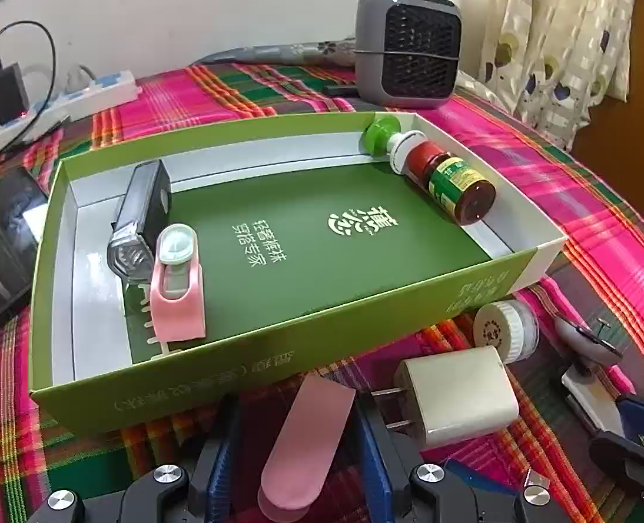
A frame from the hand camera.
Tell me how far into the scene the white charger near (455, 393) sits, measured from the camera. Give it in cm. ~11.1 centimetres.
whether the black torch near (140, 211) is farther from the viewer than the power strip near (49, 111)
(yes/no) No.
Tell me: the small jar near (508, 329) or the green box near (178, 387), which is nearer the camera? The green box.
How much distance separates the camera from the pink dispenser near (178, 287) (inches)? ~4.7 inches.
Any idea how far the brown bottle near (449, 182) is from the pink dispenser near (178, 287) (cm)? ~15.7 centimetres.
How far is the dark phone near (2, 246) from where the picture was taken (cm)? ~15.5 centimetres.
